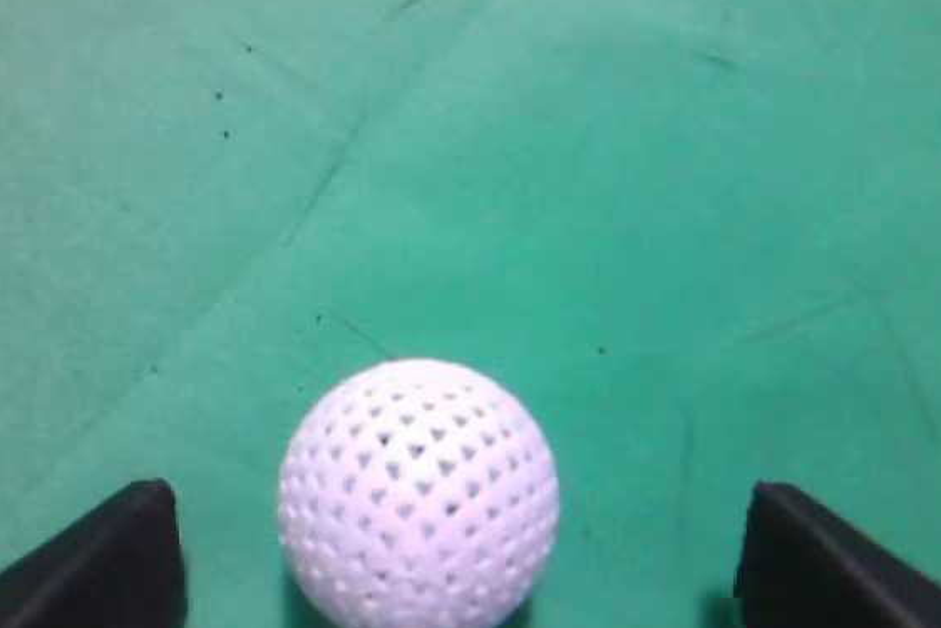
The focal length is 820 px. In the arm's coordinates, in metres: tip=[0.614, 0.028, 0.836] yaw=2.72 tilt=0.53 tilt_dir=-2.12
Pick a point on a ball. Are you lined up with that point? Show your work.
Ball: at (421, 501)
Where the gripper would land: (467, 546)
Gap right in the image ≈ -0.008 m
Gap up in the image ≈ 0.007 m
Image right, in the arm's axes = (cos(yaw), sin(yaw)) = (cos(2.72), sin(2.72)) = (-0.912, 0.409)
Image up, in the arm's axes = (-sin(yaw), cos(yaw)) = (-0.409, -0.912)
Move = gap right × image right + gap up × image up = -0.008 × (-0.912, 0.409) + 0.007 × (-0.409, -0.912) = (0.004, -0.010) m
New position = tip + move = (0.614, 0.028) + (0.004, -0.010) = (0.618, 0.018) m
Length of the move = √(0.004² + (-0.010)²) = 0.011 m
Lined up (within 0.02 m)? 0.011 < 0.02, so yes
